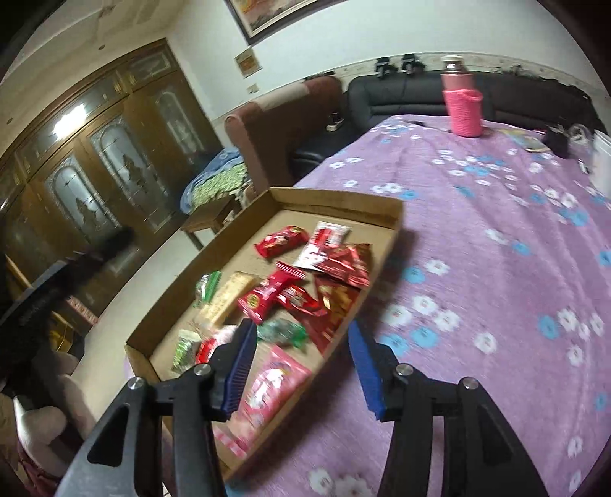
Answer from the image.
What's the camera's distance to the point at (x=243, y=287)? 24.0 centimetres
What is the distance between the camera and the cardboard tray at (x=336, y=199)? 27.7 centimetres
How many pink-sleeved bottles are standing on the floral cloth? One bottle
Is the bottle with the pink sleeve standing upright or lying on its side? Standing upright
I want to know how far the point at (x=293, y=279) is from the camera. 23.2 centimetres
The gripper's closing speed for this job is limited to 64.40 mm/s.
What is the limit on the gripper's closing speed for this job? The gripper's closing speed is limited to 64.40 mm/s.
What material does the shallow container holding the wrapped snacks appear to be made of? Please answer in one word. Cardboard
